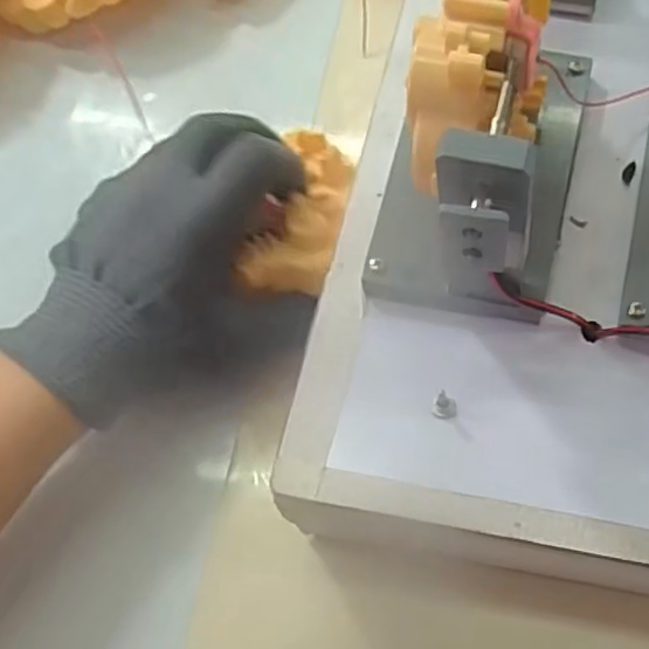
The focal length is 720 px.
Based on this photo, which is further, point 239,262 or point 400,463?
point 239,262

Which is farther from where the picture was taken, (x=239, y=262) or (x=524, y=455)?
(x=239, y=262)

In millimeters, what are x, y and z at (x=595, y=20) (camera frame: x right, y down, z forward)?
(123, -130, 334)

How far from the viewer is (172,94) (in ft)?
1.515

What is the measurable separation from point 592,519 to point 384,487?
76mm

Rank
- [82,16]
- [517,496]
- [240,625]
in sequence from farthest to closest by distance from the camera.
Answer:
[82,16] > [240,625] > [517,496]

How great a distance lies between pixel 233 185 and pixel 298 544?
0.501 feet

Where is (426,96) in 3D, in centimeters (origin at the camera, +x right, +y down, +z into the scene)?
(3.4, -6.6, 23.8)

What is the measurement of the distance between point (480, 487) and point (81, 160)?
0.992ft

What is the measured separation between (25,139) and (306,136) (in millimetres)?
168

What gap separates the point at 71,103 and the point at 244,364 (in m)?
0.202

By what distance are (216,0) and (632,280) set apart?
306 millimetres

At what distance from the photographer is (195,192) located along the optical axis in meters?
0.324

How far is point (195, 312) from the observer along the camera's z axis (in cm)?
32.9

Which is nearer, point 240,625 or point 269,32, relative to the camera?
point 240,625

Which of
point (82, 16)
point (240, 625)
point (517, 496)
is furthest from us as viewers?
point (82, 16)

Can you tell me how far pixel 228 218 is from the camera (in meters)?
0.327

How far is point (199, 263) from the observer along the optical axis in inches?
12.84

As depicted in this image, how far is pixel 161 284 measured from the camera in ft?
1.058

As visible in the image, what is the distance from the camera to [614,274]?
0.895 ft

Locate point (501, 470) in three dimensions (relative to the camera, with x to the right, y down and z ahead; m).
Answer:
(0.064, 0.053, 0.248)

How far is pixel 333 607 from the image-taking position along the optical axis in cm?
31.2

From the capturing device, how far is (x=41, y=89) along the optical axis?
1.530 ft
